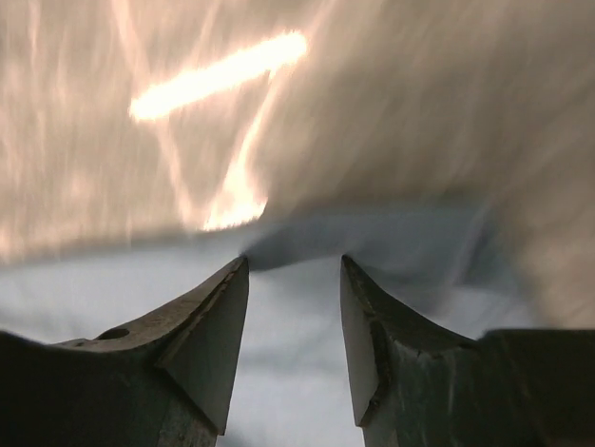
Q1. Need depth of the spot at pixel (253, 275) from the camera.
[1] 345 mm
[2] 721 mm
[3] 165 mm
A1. 3

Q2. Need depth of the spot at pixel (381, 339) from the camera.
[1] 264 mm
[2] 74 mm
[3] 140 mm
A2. 2

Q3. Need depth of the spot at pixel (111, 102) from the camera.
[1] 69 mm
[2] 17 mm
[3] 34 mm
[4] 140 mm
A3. 4

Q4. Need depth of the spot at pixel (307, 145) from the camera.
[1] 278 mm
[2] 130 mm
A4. 2

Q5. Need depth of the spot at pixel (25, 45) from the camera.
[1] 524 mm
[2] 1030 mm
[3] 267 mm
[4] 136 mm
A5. 4

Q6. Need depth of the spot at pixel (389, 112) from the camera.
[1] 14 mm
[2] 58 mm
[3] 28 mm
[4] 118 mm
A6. 4

